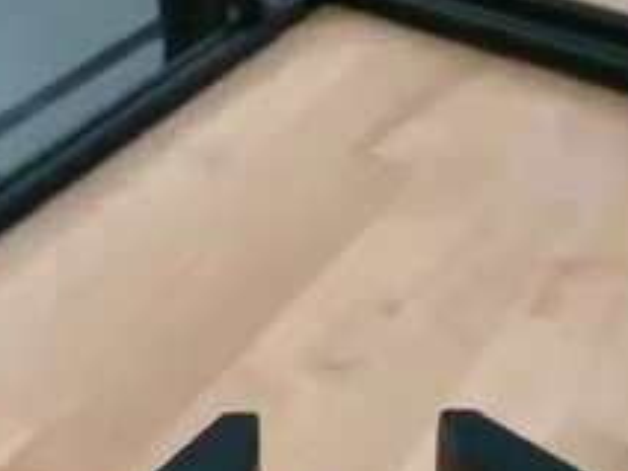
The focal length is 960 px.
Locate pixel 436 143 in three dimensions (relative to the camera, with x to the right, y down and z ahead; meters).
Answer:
(0.074, -0.055, 0.597)

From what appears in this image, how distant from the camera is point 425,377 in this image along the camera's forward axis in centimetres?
44.8

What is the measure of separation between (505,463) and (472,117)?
0.55 m

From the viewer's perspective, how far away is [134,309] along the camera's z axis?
47.5 centimetres

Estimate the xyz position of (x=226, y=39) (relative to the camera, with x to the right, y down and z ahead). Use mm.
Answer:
(-60, -132, 658)

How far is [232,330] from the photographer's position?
0.47 meters

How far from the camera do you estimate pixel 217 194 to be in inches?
21.73

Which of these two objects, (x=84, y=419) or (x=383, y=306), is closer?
(x=84, y=419)

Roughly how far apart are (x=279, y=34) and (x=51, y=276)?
0.28 meters

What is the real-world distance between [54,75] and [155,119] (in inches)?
73.88

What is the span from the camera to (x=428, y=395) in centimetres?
43.9

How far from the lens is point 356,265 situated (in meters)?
0.51

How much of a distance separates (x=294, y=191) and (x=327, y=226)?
3.6cm

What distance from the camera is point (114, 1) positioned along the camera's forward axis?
2.68 metres

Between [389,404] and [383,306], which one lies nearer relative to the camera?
[389,404]

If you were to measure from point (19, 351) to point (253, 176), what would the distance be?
181 mm

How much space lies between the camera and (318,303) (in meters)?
0.48

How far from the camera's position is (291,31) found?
0.70 metres

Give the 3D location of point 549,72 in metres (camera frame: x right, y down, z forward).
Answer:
(0.157, -0.109, 0.667)

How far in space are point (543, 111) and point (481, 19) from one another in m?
0.10
